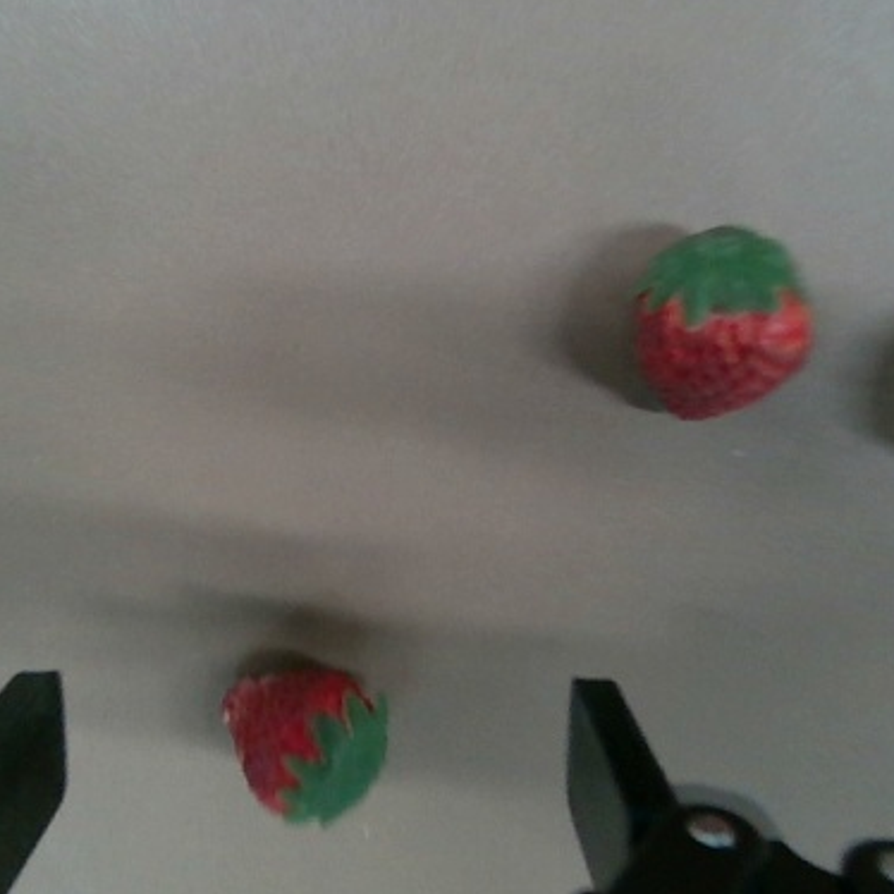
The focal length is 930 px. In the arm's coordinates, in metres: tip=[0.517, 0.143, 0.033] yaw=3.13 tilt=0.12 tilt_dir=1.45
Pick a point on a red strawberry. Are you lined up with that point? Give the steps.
Red strawberry: at (309, 732)
Where the gripper would land: (337, 593)
Error right in the picture ≈ -0.005 m
Error up in the picture ≈ -0.020 m
Picture right, in the arm's axes = (cos(yaw), sin(yaw)) = (cos(3.13), sin(3.13)) = (-1.000, 0.012)
Picture up, in the arm's axes = (-sin(yaw), cos(yaw)) = (-0.012, -1.000)
Move = error right × picture right + error up × picture up = -0.005 × (-1.000, 0.012) + (-0.020) × (-0.012, -1.000) = (0.005, 0.020) m
Target = tip + move = (0.517, 0.143) + (0.005, 0.020) = (0.522, 0.163) m
Distance to move = √(0.005² + 0.020²) = 0.021 m
Lined up (within 0.02 m)? 0.021 ≥ 0.02, so no
